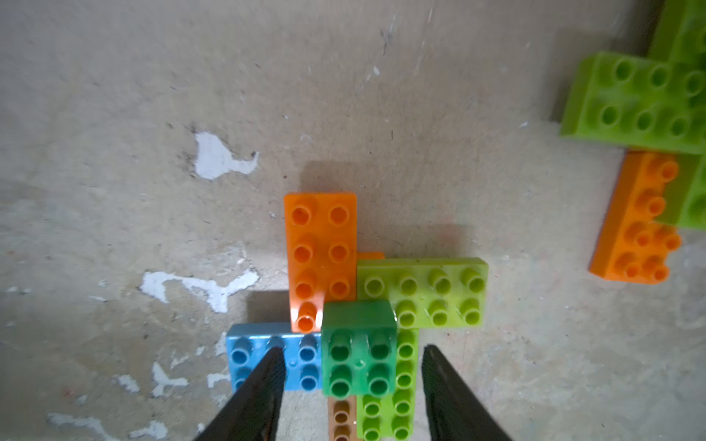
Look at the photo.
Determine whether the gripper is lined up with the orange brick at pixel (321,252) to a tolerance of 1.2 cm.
no
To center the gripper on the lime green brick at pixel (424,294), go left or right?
right
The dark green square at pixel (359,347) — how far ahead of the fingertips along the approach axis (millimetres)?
~8 mm
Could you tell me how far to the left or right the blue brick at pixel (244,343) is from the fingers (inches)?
2 in left
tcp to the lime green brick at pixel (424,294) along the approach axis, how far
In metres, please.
~0.03 m
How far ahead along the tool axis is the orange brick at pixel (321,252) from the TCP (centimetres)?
~3 cm
